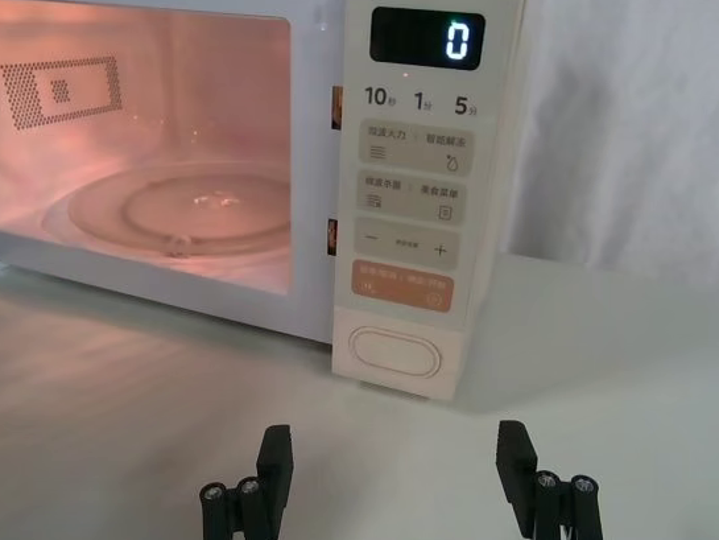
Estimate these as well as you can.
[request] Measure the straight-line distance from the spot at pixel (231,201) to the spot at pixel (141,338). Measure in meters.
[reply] 0.167 m.
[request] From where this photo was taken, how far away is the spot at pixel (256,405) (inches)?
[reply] 12.9 in.
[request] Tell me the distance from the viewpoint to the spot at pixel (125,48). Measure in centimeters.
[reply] 52.9 cm.
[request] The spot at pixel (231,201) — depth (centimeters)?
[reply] 49.5 cm.
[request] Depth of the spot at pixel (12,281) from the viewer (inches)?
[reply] 17.1 in.
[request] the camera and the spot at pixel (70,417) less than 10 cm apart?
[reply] No.
